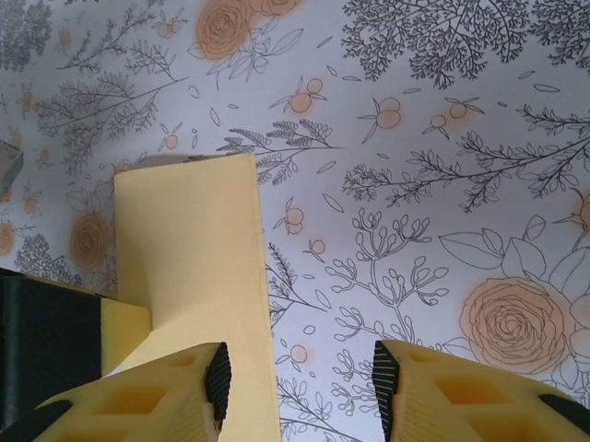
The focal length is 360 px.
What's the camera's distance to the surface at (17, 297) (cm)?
Roughly 14.2 cm.
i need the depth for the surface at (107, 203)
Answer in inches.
Roughly 9.7 in.
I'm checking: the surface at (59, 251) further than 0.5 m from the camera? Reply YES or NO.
NO.
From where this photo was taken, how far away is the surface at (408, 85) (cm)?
Roughly 16.7 cm.
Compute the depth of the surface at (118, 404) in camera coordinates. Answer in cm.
Roughly 6.7 cm.
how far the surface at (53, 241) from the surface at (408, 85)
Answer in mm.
Roughly 270 mm.
